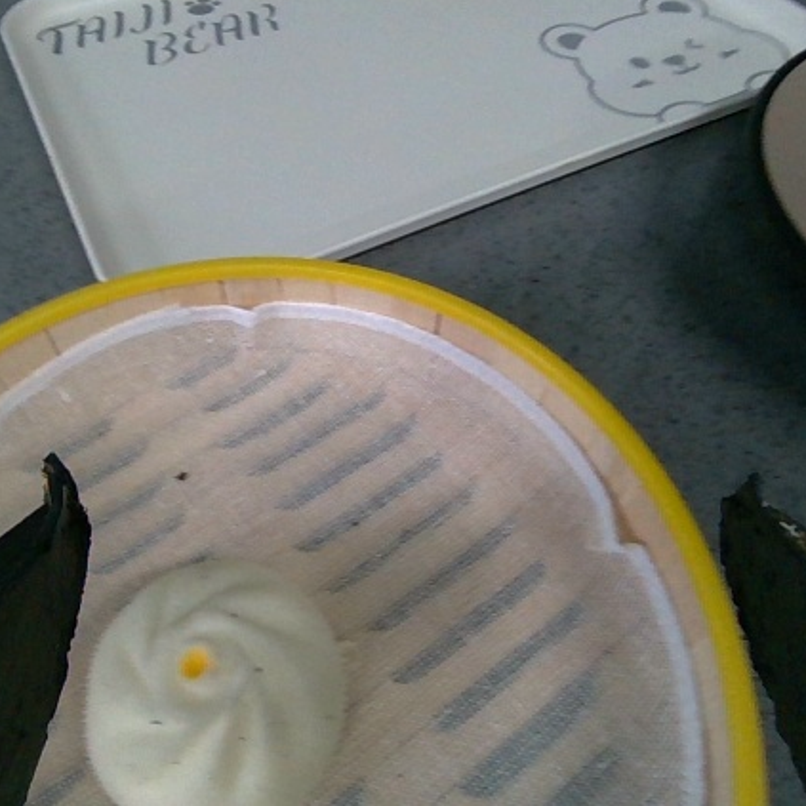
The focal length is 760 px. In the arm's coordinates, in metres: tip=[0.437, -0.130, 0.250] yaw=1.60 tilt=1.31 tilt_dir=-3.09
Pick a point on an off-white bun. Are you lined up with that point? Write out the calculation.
Off-white bun: pixel (218, 686)
Spot straight below the gripper: (394, 764)
Error right in the image ≈ -0.036 m
Error up in the image ≈ 0.004 m
Image right, in the arm's axes = (cos(yaw), sin(yaw)) = (cos(1.60), sin(1.60)) = (-0.029, 1.000)
Image up, in the arm's axes = (-sin(yaw), cos(yaw)) = (-1.000, -0.029)
Move = error right × image right + error up × image up = -0.036 × (-0.029, 1.000) + 0.004 × (-1.000, -0.029) = (-0.003, -0.036) m
Goal = tip + move = (0.437, -0.130) + (-0.003, -0.036) = (0.434, -0.166) m
Length of the move = √((-0.003)² + (-0.036)²) = 0.036 m
Lined up (within 0.02 m)? 0.036 ≥ 0.02, so no
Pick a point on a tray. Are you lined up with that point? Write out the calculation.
Tray: pixel (326, 86)
Spot straight below the gripper: (394, 764)
Error right in the image ≈ -0.016 m
Error up in the image ≈ 0.317 m
Image right, in the arm's axes = (cos(yaw), sin(yaw)) = (cos(1.60), sin(1.60)) = (-0.029, 1.000)
Image up, in the arm's axes = (-sin(yaw), cos(yaw)) = (-1.000, -0.029)
Move = error right × image right + error up × image up = -0.016 × (-0.029, 1.000) + 0.317 × (-1.000, -0.029) = (-0.317, -0.025) m
Goal = tip + move = (0.437, -0.130) + (-0.317, -0.025) = (0.120, -0.155) m
Length of the move = √((-0.317)² + (-0.025)²) = 0.318 m
Lined up (within 0.02 m)? 0.318 ≥ 0.02, so no
